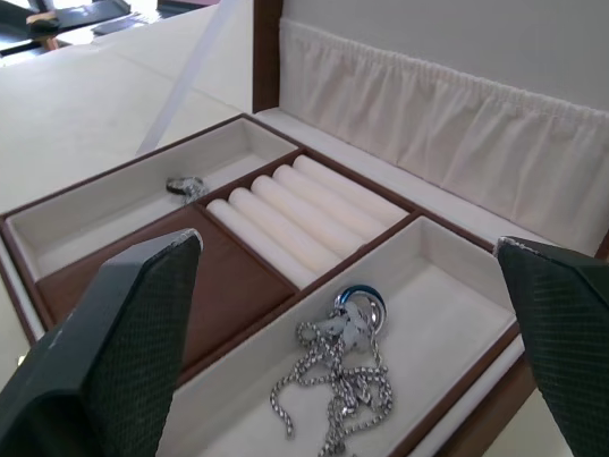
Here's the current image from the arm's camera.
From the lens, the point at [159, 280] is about 7.8 cm away.
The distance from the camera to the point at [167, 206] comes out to 27.5 cm.
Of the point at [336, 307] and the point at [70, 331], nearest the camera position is the point at [70, 331].
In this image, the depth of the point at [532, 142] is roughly 18.7 cm.
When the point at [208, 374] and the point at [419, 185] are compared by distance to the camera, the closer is the point at [208, 374].
